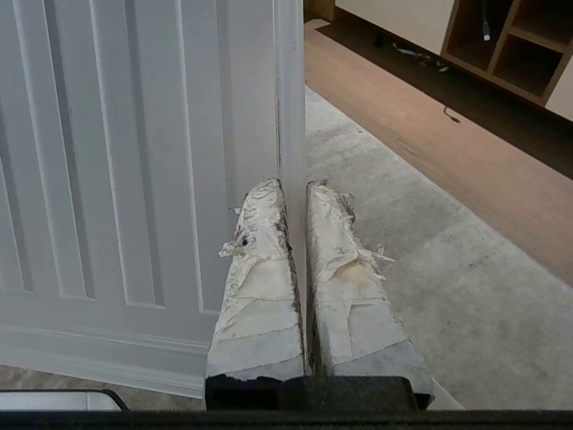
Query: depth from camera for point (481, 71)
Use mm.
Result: ~1184 mm
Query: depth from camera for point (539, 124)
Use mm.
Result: ~1207 mm
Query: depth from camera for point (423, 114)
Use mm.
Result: ~1261 mm
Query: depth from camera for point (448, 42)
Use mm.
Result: ~1254 mm
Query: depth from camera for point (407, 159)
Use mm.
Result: ~1110 mm
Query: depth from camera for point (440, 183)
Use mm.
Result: ~1037 mm
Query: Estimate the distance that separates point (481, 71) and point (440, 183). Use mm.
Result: ~416 mm
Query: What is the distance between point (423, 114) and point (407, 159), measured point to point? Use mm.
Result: ~244 mm
